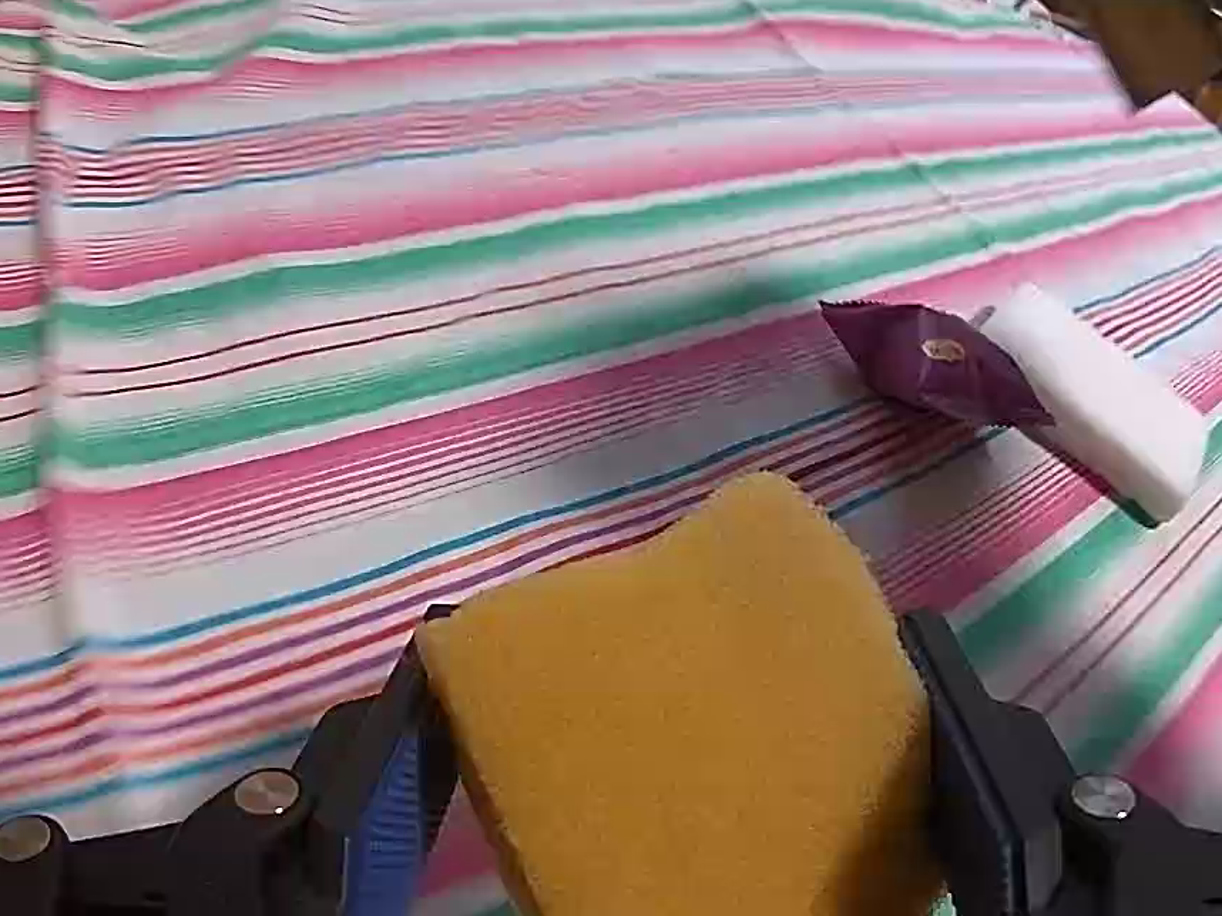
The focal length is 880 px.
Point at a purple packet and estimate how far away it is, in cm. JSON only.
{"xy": [933, 361], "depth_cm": 24.8}
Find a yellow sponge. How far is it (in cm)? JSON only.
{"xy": [688, 721], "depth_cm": 9.8}
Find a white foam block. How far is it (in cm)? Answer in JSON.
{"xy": [1124, 425], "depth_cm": 27.6}
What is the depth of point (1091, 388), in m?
0.285
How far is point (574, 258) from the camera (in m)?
0.279
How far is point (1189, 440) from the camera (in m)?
0.281
